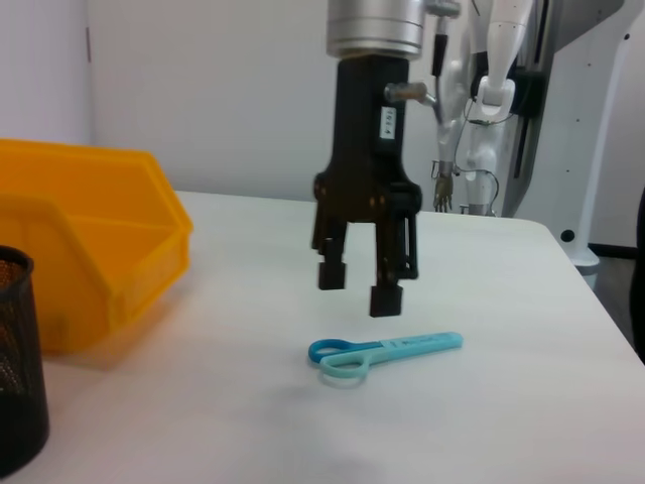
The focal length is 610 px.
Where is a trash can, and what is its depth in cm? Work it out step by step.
Position in the image: (23, 400)
Edges: (24, 254), (24, 464)
Size in pixels = 464 - 254 = 210 px
Physical size ≈ 11.2 cm
Depth = focal length * physical size / size in pixels = 610 * 11.2 / 210 = 32.5 cm
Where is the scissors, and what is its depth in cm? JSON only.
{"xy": [335, 355], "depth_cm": 43.5}
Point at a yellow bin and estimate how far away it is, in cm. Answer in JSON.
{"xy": [99, 219], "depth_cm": 52.5}
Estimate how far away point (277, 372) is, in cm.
42.8
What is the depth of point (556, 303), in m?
0.56
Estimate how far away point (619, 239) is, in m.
2.40
